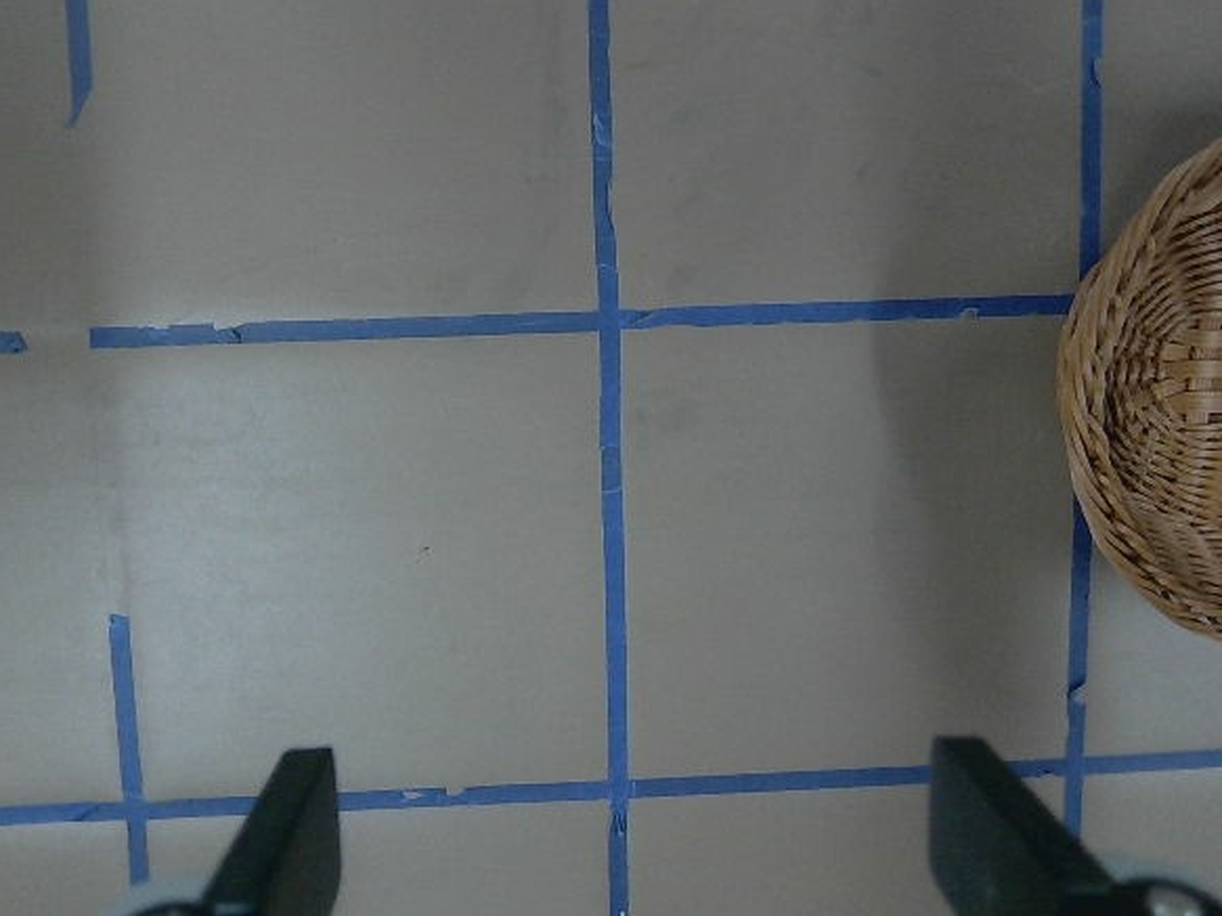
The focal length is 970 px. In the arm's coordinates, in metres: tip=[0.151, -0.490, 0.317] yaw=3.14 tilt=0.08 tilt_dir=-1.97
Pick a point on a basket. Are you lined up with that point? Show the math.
Basket: at (1141, 349)
Going straight down, the gripper lands at: (563, 505)
Gap right in the picture ≈ 0.276 m
Gap up in the picture ≈ 0.070 m
Picture right, in the arm's axes = (cos(yaw), sin(yaw)) = (cos(3.14), sin(3.14)) = (-1.000, 0.002)
Picture up, in the arm's axes = (-sin(yaw), cos(yaw)) = (-0.002, -1.000)
Move = gap right × picture right + gap up × picture up = 0.276 × (-1.000, 0.002) + 0.070 × (-0.002, -1.000) = (-0.276, -0.069) m
New position = tip + move = (0.151, -0.490) + (-0.276, -0.069) = (-0.125, -0.559) m
Distance to move = √((-0.276)² + (-0.069)²) = 0.284 m
Lined up (within 0.02 m)? 0.284 ≥ 0.02, so no
